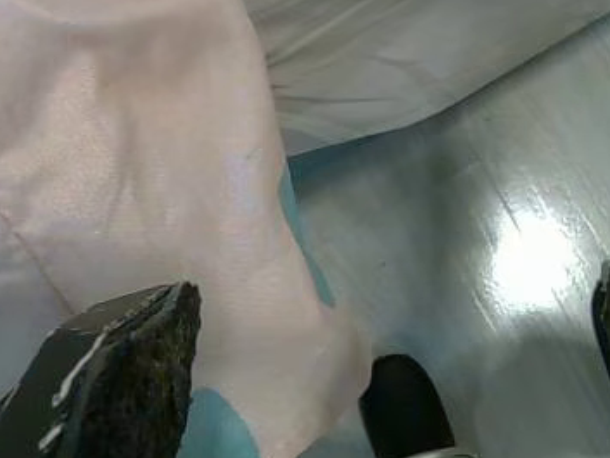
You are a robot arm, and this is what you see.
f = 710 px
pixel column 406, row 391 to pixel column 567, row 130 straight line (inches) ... 11.0
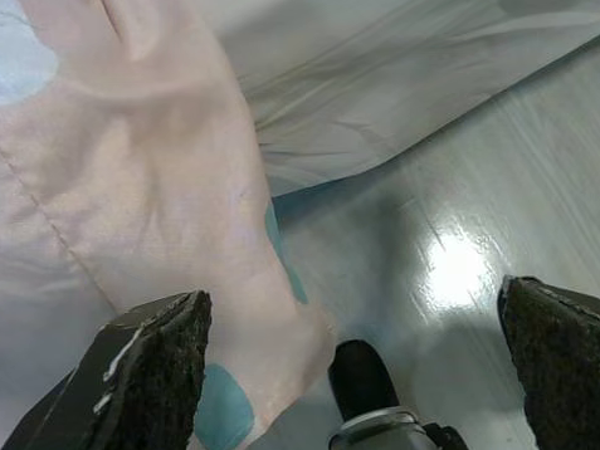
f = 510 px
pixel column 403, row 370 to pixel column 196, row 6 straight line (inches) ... 20.0
